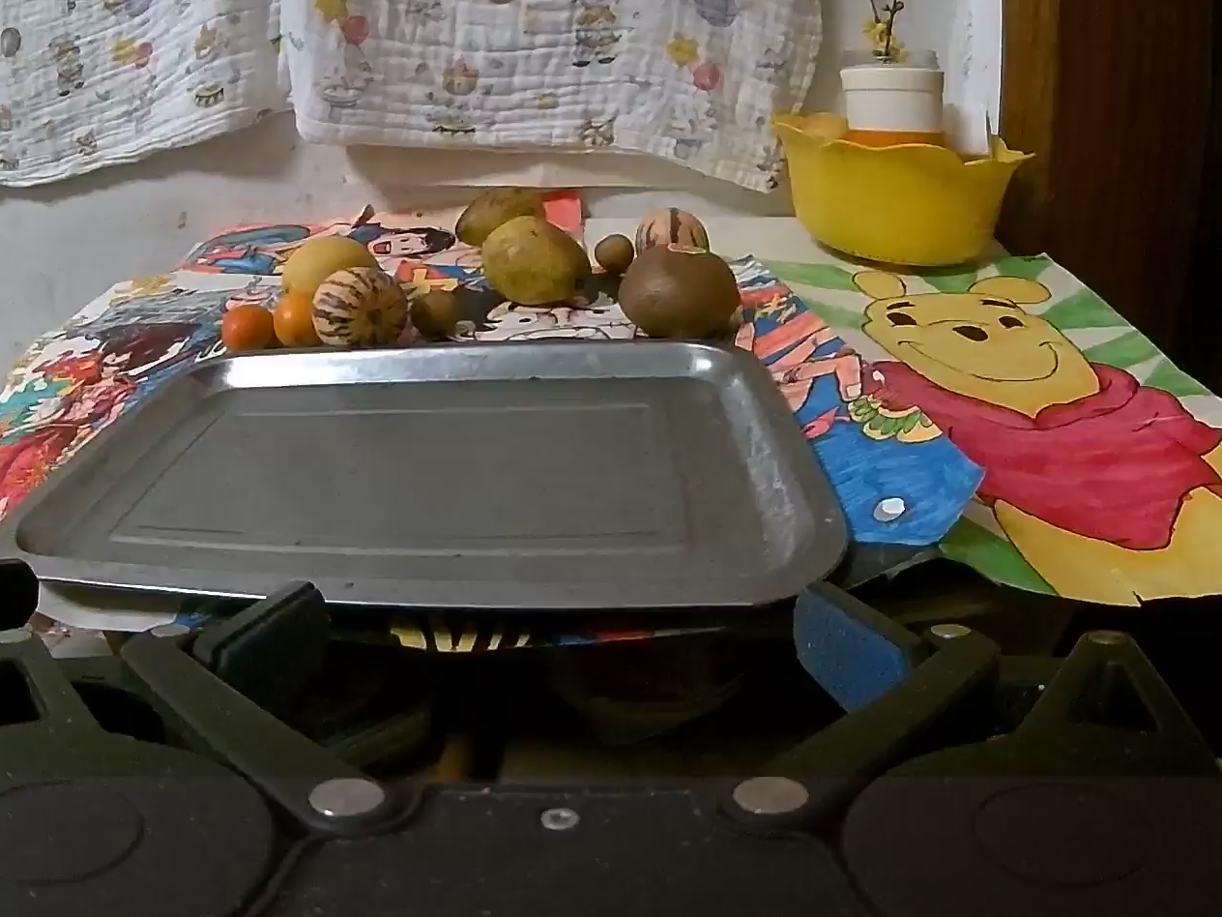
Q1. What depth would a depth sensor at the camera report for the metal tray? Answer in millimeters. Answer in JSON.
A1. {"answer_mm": 281}

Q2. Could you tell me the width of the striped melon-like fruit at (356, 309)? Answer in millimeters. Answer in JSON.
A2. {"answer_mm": 53}

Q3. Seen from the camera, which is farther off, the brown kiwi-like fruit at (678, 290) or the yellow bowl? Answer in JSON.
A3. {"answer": "yellow bowl"}

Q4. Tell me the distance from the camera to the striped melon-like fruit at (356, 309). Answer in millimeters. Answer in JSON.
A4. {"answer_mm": 370}

